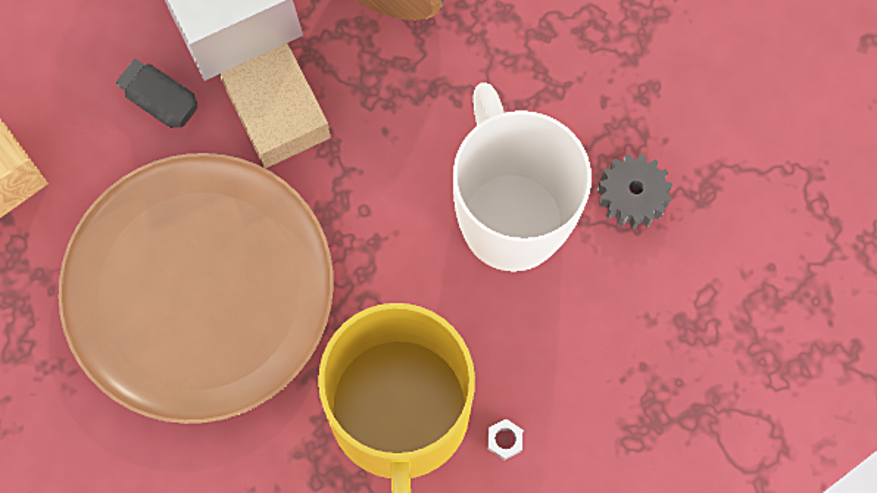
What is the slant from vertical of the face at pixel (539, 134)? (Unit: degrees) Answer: 2°
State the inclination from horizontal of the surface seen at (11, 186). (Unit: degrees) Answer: 90°
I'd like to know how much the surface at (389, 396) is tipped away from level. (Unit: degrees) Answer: 0°
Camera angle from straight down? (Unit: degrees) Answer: 15°
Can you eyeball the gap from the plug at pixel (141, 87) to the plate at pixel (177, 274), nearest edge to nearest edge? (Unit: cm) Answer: 2.2 cm
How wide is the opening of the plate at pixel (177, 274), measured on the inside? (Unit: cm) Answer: 16.1 cm
